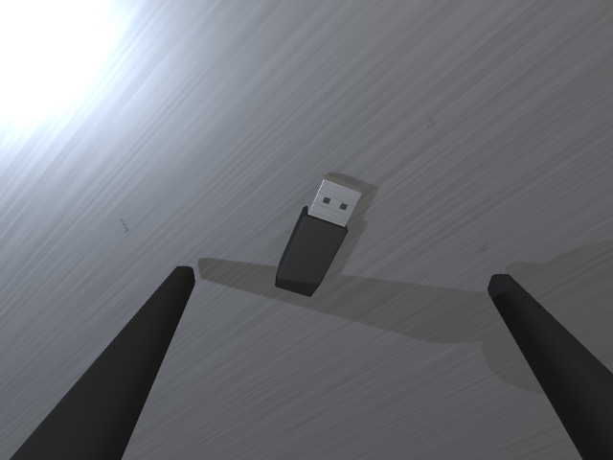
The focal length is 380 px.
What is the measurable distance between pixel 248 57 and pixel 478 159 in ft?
0.225

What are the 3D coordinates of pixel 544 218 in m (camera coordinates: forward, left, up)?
(0.117, -0.074, 0.003)

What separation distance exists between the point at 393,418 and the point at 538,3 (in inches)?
6.35

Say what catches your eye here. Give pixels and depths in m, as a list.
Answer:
- plug [317, 236]: 0.112 m

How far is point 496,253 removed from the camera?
0.407ft

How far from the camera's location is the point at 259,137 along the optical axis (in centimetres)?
10.4

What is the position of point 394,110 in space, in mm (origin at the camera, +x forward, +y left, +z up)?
(100, -23, 32)

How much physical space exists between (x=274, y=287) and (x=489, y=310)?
79mm

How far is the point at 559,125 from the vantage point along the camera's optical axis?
0.102 m

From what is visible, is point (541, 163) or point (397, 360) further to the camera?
point (397, 360)

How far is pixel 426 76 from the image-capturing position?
0.314ft

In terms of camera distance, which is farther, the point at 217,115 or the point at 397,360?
the point at 397,360

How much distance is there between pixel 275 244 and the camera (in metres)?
0.122

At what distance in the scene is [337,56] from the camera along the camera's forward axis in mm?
93

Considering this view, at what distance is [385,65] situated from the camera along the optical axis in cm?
9.5

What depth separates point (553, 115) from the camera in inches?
3.98

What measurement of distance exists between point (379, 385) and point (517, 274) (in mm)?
72

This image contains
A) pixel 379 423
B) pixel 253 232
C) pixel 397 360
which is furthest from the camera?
pixel 379 423
